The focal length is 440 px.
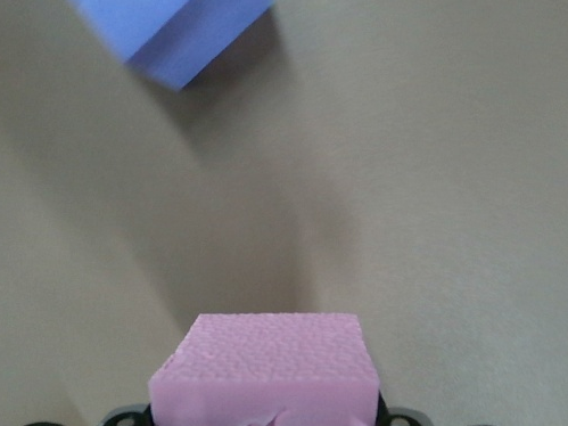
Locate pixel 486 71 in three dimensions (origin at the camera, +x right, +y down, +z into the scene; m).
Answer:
(0.094, -0.065, 0.202)

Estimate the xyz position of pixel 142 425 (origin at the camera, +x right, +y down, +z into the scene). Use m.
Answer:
(-0.037, 0.055, 0.113)

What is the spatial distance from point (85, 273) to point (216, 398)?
0.508ft

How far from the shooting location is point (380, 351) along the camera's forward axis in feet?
0.724

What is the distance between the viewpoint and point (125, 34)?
6.25 inches

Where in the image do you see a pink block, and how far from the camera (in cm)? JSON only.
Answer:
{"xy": [264, 393], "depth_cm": 10.8}

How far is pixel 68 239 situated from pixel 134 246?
0.036m

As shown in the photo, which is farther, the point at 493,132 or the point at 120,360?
the point at 120,360

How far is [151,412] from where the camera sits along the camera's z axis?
11.3 centimetres

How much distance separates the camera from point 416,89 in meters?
0.206

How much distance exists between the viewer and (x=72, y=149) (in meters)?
0.229

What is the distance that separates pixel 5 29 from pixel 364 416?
0.243m

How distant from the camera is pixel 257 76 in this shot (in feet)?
0.703

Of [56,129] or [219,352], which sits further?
[56,129]

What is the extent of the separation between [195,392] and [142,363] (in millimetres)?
144

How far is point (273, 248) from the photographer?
222 millimetres

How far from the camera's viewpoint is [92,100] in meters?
0.225

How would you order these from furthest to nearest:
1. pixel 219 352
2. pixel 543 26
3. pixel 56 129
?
pixel 56 129 > pixel 543 26 > pixel 219 352

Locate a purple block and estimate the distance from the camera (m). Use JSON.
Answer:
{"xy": [162, 11], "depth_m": 0.157}
